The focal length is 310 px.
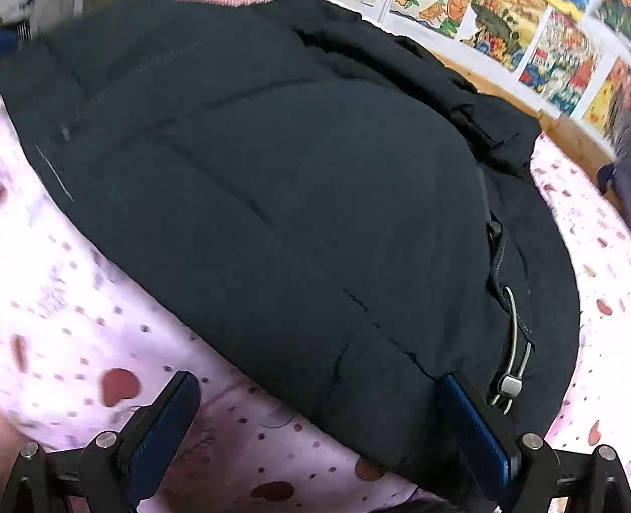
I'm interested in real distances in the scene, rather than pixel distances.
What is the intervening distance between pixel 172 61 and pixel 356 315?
17.8 centimetres

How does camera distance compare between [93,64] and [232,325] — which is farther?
[93,64]

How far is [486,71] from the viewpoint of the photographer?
877 millimetres

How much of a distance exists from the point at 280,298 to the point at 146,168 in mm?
87

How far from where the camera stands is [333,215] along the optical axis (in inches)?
5.34

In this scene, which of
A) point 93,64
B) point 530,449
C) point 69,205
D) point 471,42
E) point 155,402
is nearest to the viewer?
point 530,449

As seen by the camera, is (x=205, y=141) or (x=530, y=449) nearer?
(x=530, y=449)

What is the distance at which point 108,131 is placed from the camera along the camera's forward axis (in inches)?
5.02

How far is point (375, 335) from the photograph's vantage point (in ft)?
0.392

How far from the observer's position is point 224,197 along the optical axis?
0.128m

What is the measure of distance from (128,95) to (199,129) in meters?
0.056

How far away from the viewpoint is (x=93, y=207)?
0.377 feet

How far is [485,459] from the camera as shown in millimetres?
65

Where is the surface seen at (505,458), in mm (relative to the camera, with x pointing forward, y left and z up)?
(57, -50, -51)

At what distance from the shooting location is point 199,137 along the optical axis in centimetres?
13.5

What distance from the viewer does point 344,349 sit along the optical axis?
115mm

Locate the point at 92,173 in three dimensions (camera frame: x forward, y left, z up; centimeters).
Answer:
(11.9, 10.7, 4.3)

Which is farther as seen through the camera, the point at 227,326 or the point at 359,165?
the point at 359,165

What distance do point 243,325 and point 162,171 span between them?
0.079 m

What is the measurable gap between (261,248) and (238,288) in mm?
19

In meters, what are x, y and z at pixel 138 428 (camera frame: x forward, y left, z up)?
(0.069, 0.052, -0.048)

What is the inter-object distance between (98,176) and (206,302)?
0.278ft

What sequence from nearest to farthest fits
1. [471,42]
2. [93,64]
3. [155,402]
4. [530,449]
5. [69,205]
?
[530,449] → [155,402] → [69,205] → [93,64] → [471,42]
